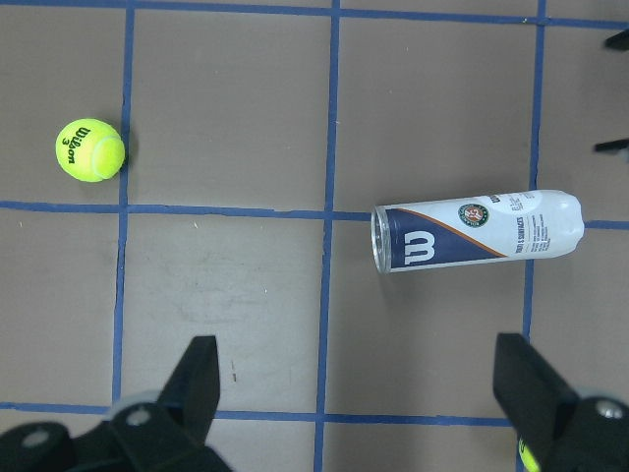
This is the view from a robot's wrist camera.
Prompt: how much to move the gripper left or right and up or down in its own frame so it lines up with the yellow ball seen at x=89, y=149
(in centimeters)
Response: The sideways and vertical offset from the gripper's axis to the yellow ball seen at x=89, y=149 is 26.0 cm to the left and 5.9 cm up.

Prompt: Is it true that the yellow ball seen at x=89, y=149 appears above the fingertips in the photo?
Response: Yes.

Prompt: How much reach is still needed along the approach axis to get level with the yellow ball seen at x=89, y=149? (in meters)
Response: In the gripper's forward direction, the gap from the tips to the yellow ball seen at x=89, y=149 measures 0.330 m.

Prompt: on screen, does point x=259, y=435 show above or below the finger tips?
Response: In the image, point x=259, y=435 is below the finger tips.

